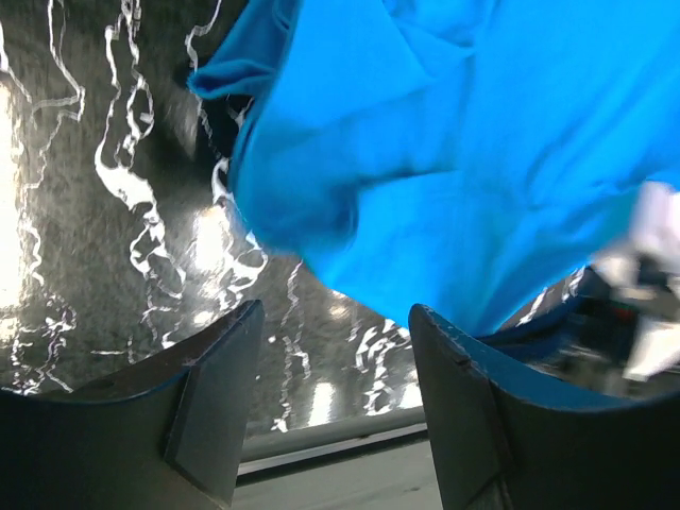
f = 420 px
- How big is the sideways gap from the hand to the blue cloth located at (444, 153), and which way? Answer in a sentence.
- For the fingers to line up with the blue cloth located at (444, 153), the hand should shift 7.0 cm to the right.
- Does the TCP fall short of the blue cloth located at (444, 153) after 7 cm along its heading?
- yes
